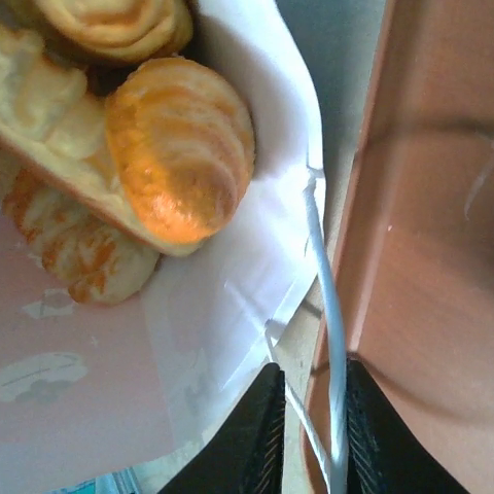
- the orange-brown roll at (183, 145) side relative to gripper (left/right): left
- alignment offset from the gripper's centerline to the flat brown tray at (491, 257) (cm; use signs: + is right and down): +4.7, -2.2
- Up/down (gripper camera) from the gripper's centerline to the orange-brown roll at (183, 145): up
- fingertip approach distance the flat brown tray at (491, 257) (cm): 2.2
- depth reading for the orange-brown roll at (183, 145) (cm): 12.8
